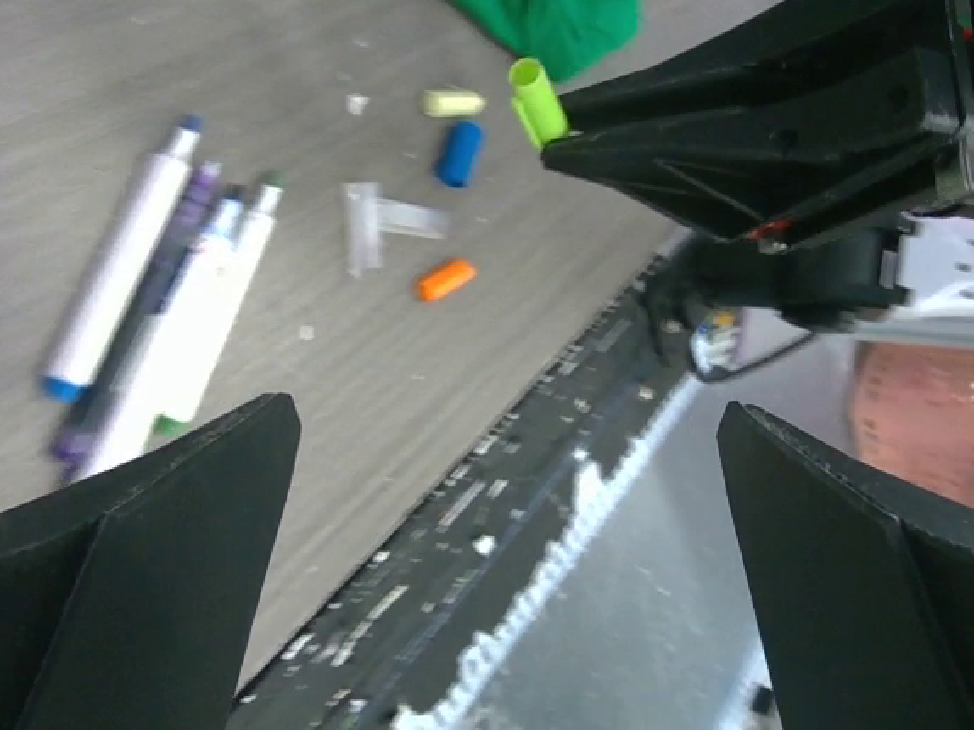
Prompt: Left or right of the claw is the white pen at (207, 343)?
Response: left

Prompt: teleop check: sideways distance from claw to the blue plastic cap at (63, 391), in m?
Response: 0.149 m left

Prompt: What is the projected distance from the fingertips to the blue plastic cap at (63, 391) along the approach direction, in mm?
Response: 58 mm

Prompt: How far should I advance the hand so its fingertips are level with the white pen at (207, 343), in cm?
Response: 9.4 cm

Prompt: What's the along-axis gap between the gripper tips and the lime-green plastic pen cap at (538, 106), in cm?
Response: 11.9 cm

